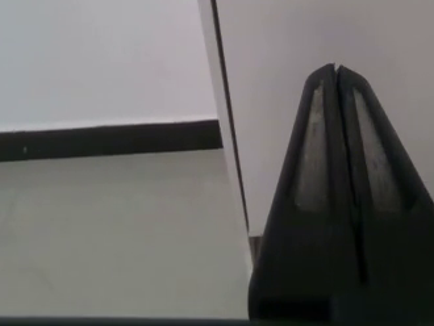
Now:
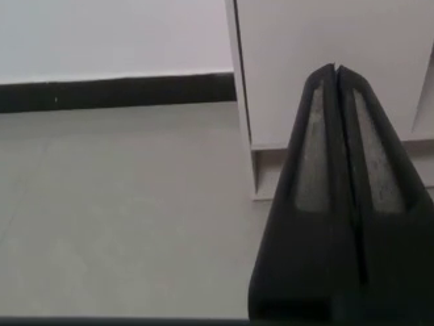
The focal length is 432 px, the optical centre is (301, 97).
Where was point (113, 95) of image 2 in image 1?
[90, 144]
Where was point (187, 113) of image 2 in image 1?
[175, 165]
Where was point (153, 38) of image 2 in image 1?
[133, 84]
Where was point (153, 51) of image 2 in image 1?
[134, 98]
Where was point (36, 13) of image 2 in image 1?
out of view
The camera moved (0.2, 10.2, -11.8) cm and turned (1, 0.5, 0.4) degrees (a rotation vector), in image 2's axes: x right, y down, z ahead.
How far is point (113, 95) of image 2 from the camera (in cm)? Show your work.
In image 1: (90, 144)
Lens distortion: small
Without the rotation = (90, 144) rotated by (-1, -0.5, -0.4) degrees = (85, 153)
Shift in y = 153 - 95 = 58 px
Pixels from centre = 153 - 97 = 56 px
Depth = (focal length * move down - pixels from centre * move ahead) / shift = (432 * 10.2 - 56 * (-11.8)) / 58 = (4406.4 - (-660.8)) / 58 = 5067.2 / 58 = 87.4 cm
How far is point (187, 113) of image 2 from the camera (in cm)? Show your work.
In image 1: (175, 165)
Lens distortion: small
Without the rotation = (175, 165) rotated by (-1, -0.5, -0.4) degrees = (171, 174)
Shift in y = 174 - 113 = 61 px
Pixels from centre = 174 - 97 = 77 px
Depth = (focal length * move down - pixels from centre * move ahead) / shift = (432 * 10.2 - 77 * (-11.8)) / 61 = (4406.4 - (-908.6)) / 61 = 5315 / 61 = 87.1 cm
